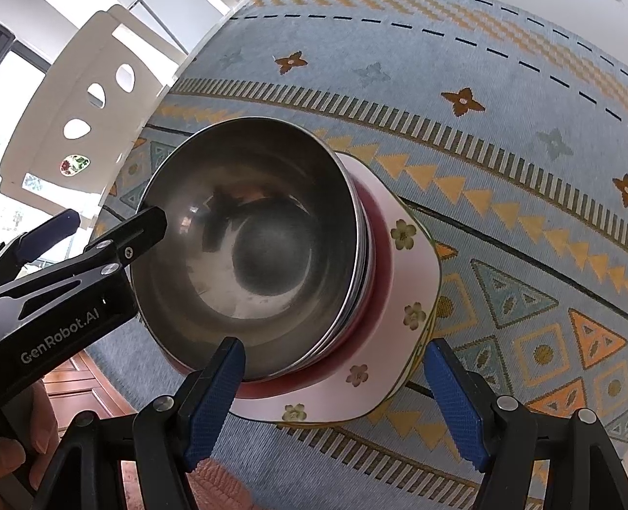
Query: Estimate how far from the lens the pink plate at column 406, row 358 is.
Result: 16.3 cm
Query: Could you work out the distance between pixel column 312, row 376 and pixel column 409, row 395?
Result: 10.6 cm
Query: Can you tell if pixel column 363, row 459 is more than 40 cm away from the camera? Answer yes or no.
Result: no
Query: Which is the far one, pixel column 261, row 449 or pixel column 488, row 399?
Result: pixel column 261, row 449
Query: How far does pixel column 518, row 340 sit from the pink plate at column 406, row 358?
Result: 9.9 cm
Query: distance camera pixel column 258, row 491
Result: 20.8 cm
